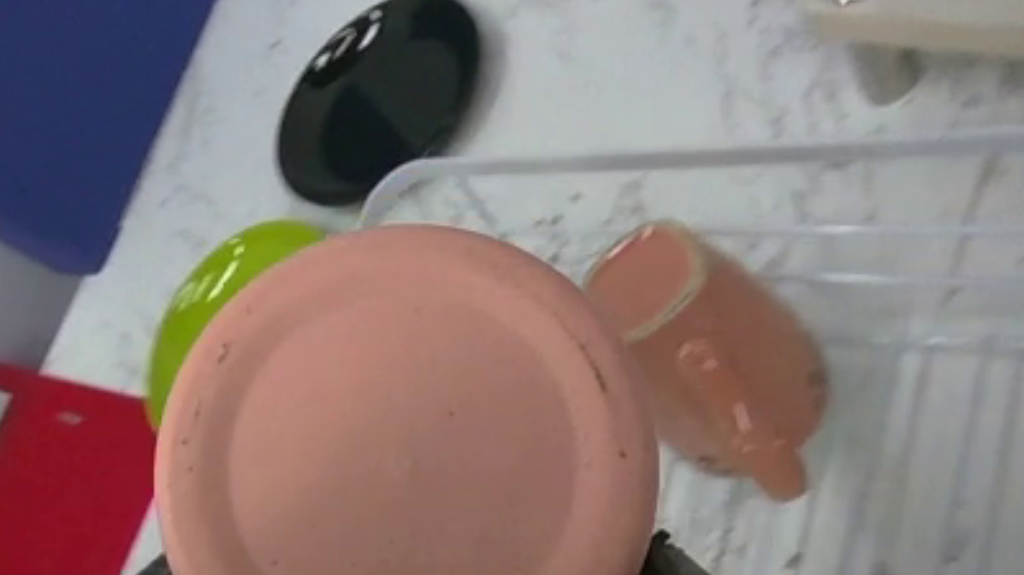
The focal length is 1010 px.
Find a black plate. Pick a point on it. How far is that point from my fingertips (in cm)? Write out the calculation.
Where the fingertips would meet: pixel (431, 568), depth ≈ 14.9 cm
Black plate: pixel (378, 103), depth ≈ 60.6 cm
Ahead = object depth − fingertip depth = 60.6 − 14.9 = 45.7 cm
Right of the fingertips ≈ -3.8 cm
Down from the fingertips ≈ -21.7 cm
Distance = √(ahead² + right² + down²) = √(45.7² + (-3.8)² + (-21.7)²) = 50.7 cm
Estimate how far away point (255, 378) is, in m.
0.124
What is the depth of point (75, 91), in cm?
69.6
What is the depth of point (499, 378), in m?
0.122
